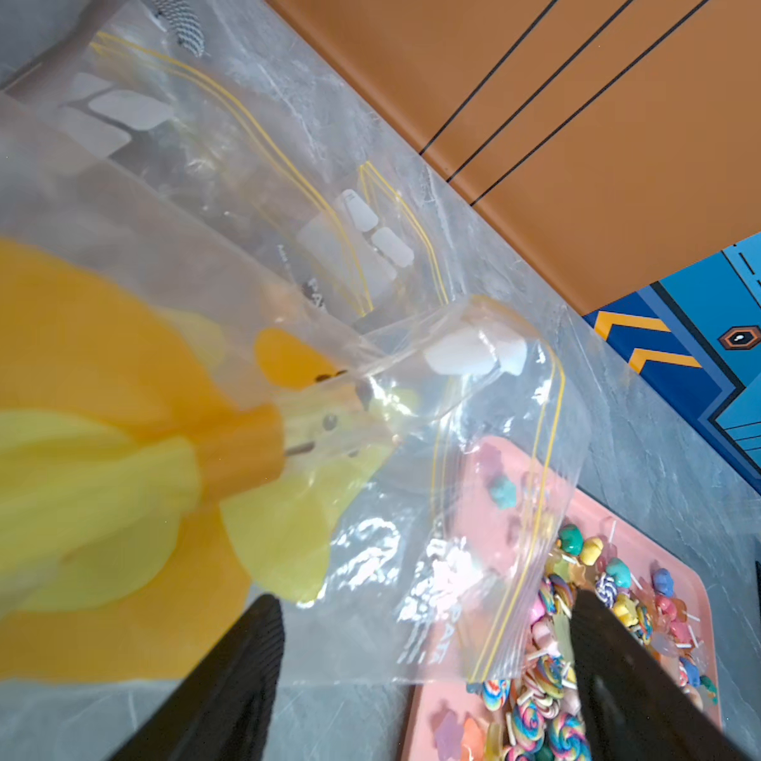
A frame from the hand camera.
* **the pink tray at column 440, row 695 fingertip range:** 20.1 cm
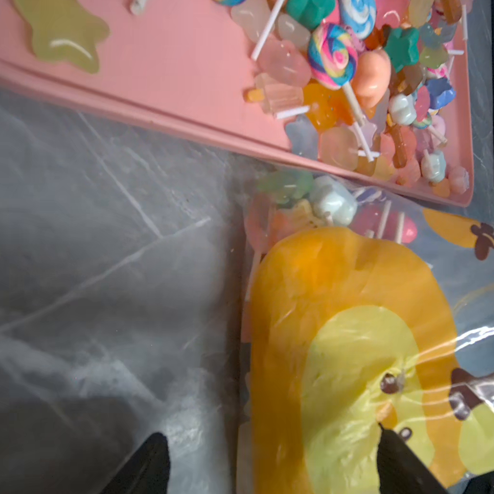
* **the pink tray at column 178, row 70 fingertip range:** 11.9 cm
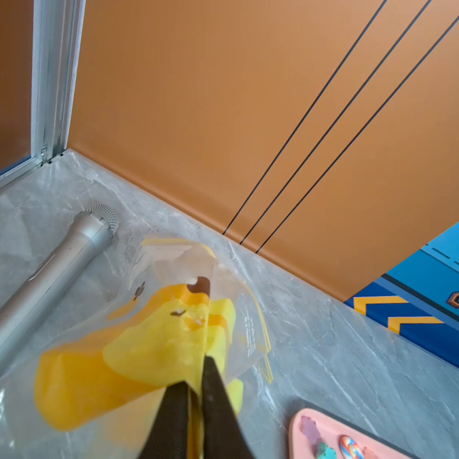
* **the pink tray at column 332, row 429 fingertip range:** 30.2 cm
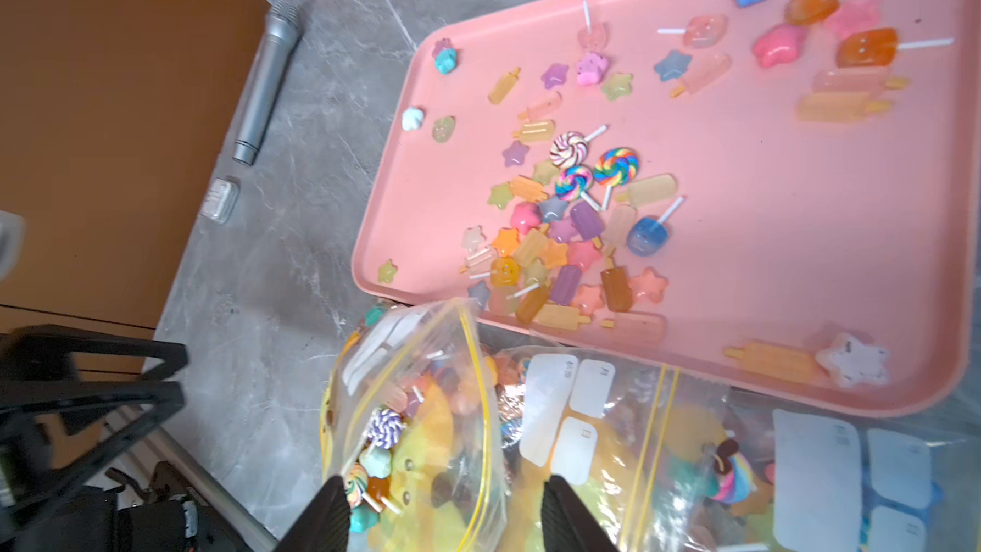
* **the pink tray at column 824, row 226 fingertip range:** 24.0 cm
